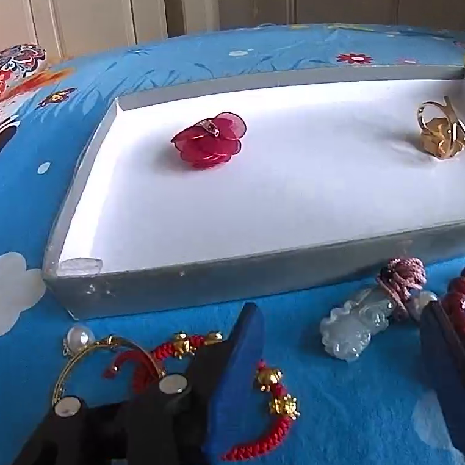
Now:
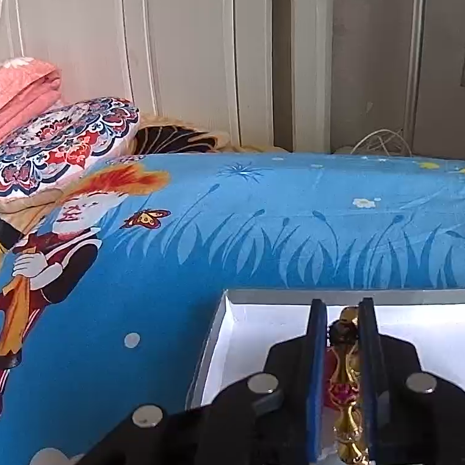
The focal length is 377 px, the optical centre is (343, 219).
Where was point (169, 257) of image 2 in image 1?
[76, 112]
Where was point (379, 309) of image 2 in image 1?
[241, 93]
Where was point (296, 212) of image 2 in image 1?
[180, 66]
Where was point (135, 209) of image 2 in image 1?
[47, 94]
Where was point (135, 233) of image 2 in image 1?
[47, 108]
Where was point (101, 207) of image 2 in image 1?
[18, 103]
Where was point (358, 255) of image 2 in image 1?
hidden
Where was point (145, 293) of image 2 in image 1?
[55, 138]
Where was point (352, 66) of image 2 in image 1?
out of view
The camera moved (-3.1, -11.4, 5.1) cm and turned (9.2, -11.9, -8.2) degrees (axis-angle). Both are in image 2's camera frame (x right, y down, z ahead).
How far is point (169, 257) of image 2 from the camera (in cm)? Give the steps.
Match in image 1: (76, 112)
Lens distortion: too large to triangulate
Estimated depth ≈ 29.2 cm
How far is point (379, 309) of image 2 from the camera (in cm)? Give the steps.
Match in image 1: (241, 93)
Lens distortion: too large to triangulate
Estimated depth ≈ 23.6 cm
